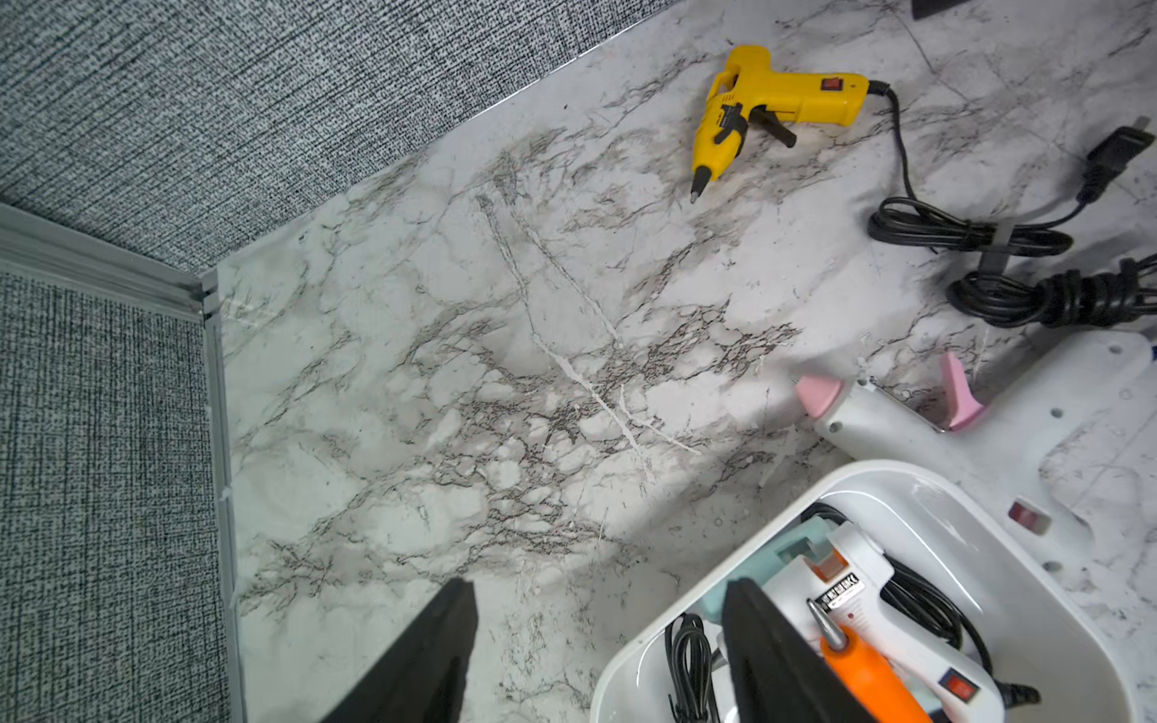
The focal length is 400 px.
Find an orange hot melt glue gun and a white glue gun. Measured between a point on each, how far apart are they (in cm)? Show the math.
Orange hot melt glue gun: at (753, 94), depth ≈ 30.8 cm
White glue gun: at (990, 450), depth ≈ 22.7 cm
Gap in the image plane ≈ 25.9 cm
Depth gap = 30.8 - 22.7 = 8.1 cm
Total distance = √(gap in the image plane² + depth gap²) = √(25.9² + 8.1²) = 27.1 cm
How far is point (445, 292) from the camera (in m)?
0.38
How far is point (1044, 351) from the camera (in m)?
0.26
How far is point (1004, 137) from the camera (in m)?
0.28
